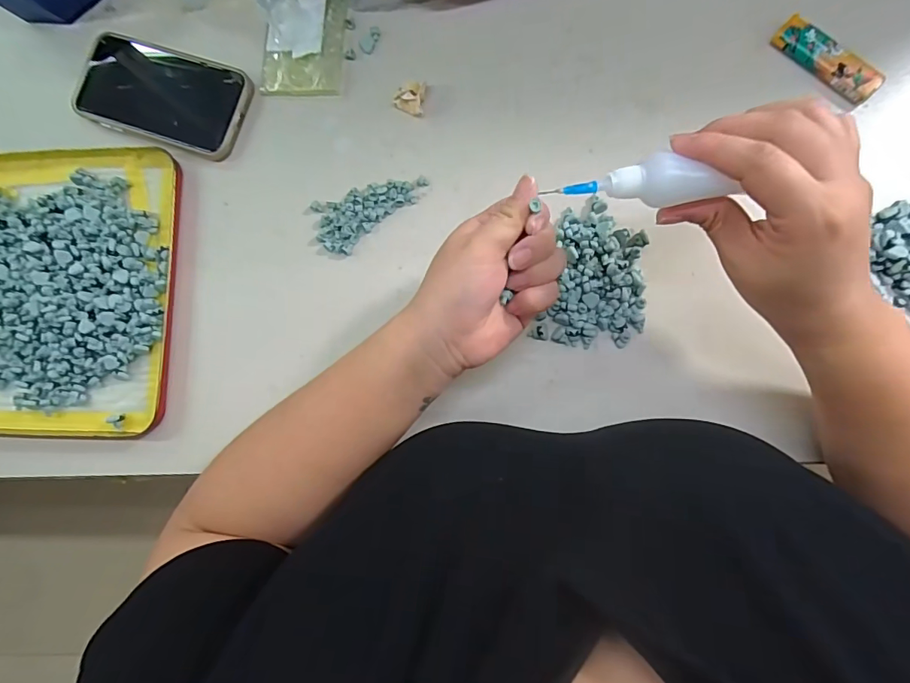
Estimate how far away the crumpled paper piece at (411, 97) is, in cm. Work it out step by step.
Edges: (414, 82), (414, 116)
Physical size: about 2.8 cm
Size in pixels = 116 - 82 = 34 px
Focal length: about 460 px
Distance from the camera = focal length * physical size / size in pixels = 460 * 2.8 / 34 = 37.9 cm
